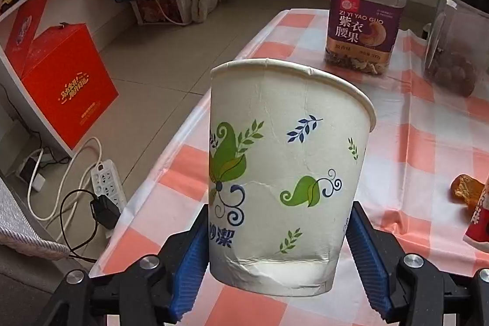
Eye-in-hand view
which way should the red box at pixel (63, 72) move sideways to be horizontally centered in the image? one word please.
right
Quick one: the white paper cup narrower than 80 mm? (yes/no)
Yes
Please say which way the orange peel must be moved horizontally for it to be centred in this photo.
left
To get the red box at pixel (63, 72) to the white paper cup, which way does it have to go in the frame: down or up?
down
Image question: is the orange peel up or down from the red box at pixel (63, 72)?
down
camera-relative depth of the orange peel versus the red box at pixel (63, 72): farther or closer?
closer
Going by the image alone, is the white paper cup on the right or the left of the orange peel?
left
